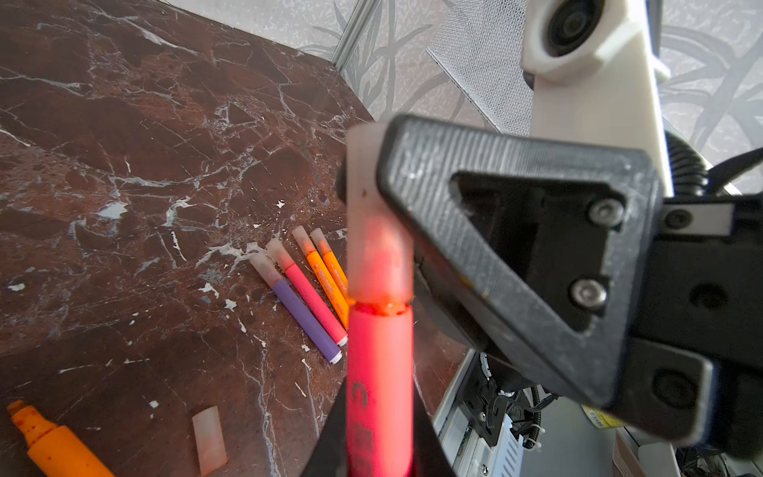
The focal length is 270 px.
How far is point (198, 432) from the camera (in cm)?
18.5
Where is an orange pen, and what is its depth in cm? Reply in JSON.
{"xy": [337, 300], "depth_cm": 30.8}
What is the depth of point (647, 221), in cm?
7.3
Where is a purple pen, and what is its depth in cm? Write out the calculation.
Position in the image: (263, 265)
Endpoints: (254, 253), (338, 361)
Apparent span = sqrt((338 - 254)**2 + (361 - 253)**2) = 137 px
True span ~ 13.6 cm
Distance from the camera = focal length * true span / apparent span = 270 * 13.6 / 137 = 26.8 cm
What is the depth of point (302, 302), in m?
0.281
